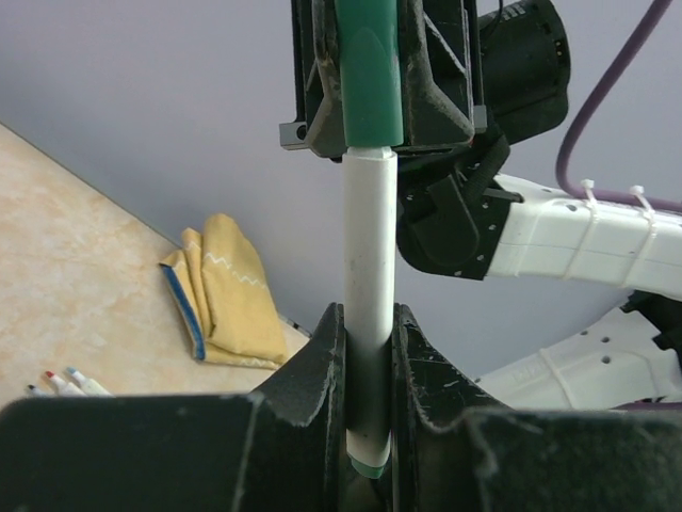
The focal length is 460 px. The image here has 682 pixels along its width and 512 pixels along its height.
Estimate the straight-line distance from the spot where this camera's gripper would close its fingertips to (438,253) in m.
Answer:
0.133

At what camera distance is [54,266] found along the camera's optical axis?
0.472m

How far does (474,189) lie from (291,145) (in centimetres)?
12.5

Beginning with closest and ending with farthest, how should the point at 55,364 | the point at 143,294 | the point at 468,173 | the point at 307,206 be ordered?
1. the point at 468,173
2. the point at 55,364
3. the point at 143,294
4. the point at 307,206

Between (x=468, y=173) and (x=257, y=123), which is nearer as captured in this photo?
(x=468, y=173)

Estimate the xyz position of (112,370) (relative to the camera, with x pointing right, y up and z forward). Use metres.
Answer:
(-0.204, -0.103, 0.424)

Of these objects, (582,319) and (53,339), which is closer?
(53,339)

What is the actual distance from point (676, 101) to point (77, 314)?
0.727 meters

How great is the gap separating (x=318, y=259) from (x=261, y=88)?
25.3 cm

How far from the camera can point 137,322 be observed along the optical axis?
48.4 cm

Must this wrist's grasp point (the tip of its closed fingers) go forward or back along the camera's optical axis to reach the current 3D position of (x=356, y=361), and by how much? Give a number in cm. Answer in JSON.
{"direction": "back", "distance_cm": 3.6}

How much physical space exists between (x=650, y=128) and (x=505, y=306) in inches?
12.37

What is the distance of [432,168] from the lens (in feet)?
0.850

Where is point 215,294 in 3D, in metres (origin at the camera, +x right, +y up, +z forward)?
(-0.143, -0.045, 0.539)

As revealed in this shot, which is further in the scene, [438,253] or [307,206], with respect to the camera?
[307,206]

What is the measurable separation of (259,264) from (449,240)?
1.438 feet

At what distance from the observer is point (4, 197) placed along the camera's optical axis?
50.0cm

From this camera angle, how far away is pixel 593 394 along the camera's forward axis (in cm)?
34.8

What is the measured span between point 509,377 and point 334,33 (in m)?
0.358

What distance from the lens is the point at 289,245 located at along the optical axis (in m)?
0.695

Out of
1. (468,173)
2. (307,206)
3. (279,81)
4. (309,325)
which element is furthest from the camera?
(309,325)

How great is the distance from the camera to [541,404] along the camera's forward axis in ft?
1.177

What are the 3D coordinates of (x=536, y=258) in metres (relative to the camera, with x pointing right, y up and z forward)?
(0.126, -0.002, 0.289)

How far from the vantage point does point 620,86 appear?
555mm

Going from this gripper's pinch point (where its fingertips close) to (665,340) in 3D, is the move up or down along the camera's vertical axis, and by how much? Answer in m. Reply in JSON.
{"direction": "down", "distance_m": 0.045}

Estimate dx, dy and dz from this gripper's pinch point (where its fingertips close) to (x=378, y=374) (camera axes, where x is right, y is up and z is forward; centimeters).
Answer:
(0.0, -1.0, -3.5)

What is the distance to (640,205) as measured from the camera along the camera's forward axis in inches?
12.11
